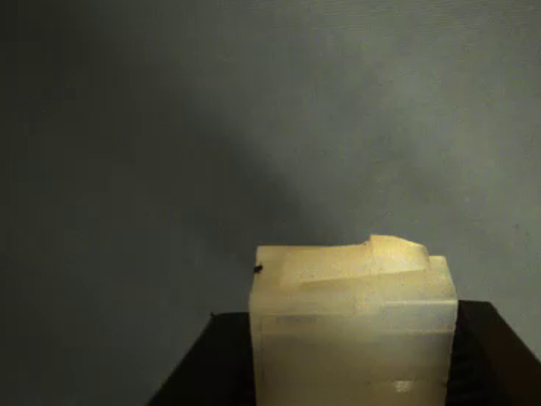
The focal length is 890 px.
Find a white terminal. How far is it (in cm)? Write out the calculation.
Position in the image: (350, 355)
Endpoints: (254, 347), (453, 336)
Size in the image = √((453 - 254)² + (347 - 336)²) = 199 px
Actual size ≈ 2.7 cm
Depth = focal length × actual size / size in the image = 890 × 2.7 / 199 = 12.1 cm
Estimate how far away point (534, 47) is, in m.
0.250
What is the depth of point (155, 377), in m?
0.263
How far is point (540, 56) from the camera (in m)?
0.251
